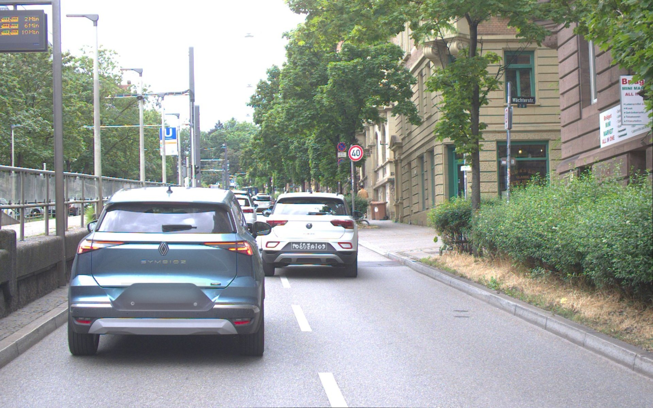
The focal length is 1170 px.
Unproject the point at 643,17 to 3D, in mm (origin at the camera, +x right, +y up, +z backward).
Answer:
(3406, 1939, -12439)

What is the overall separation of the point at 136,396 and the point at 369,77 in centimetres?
3667

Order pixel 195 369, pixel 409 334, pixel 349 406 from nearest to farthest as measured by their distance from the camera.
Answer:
pixel 349 406 < pixel 195 369 < pixel 409 334

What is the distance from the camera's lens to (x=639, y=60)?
36.1 ft

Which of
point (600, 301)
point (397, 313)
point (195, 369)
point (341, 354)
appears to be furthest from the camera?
point (397, 313)

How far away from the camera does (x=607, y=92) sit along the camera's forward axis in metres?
23.9

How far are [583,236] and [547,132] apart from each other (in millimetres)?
30591

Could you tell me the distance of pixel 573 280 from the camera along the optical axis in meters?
14.8

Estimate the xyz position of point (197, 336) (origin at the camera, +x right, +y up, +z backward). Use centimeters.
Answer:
(-104, -110, -952)

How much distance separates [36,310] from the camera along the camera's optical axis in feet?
44.0

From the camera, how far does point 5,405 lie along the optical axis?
8.36 meters

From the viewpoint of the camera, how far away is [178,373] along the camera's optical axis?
386 inches

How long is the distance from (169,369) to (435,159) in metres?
37.0

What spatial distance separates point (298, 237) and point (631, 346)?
10070 mm

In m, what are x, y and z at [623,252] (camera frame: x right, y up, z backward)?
(2.94, -0.51, -11.43)

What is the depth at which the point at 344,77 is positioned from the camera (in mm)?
42774

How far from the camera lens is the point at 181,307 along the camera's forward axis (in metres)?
9.56

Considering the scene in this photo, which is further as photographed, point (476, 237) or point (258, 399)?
point (476, 237)

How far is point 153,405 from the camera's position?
8.43 metres

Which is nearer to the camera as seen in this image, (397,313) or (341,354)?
(341,354)

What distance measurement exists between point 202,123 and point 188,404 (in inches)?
2141

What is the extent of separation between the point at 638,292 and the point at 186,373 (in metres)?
5.43

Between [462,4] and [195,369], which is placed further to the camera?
[462,4]
